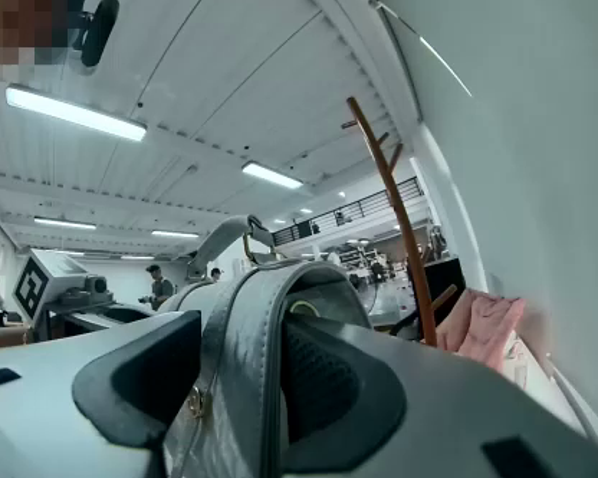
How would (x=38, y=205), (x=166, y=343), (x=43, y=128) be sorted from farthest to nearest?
(x=38, y=205) → (x=43, y=128) → (x=166, y=343)

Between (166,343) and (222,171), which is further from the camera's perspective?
(222,171)

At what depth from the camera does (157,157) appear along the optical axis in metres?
2.17

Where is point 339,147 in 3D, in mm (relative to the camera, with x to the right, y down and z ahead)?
(664, -1358, 3171)

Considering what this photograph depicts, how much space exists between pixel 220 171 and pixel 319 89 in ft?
5.86

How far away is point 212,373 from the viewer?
10.2 centimetres

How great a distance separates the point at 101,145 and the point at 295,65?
2.27 meters

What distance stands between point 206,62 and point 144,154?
1.45 meters

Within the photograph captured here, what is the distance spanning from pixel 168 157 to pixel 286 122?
1.54 m

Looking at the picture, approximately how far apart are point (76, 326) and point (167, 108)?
2174 millimetres

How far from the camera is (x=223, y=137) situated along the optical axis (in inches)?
87.60

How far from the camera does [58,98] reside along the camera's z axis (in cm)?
66.9

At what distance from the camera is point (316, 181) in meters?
4.20

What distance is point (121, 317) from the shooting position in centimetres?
18.8

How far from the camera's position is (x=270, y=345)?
0.317 feet

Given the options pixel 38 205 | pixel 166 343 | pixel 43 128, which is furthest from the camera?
pixel 38 205

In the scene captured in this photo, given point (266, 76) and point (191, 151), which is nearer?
point (266, 76)

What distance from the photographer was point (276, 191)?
163.60 inches

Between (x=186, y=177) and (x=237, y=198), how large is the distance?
1330 mm

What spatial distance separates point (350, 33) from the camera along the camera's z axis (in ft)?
4.16

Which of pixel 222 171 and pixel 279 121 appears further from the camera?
pixel 222 171

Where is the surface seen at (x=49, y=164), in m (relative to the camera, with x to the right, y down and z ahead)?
(-3.049, -0.837, 1.456)

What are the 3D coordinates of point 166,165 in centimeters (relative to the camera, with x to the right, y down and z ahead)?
(-173.0, -95.3, 238.7)
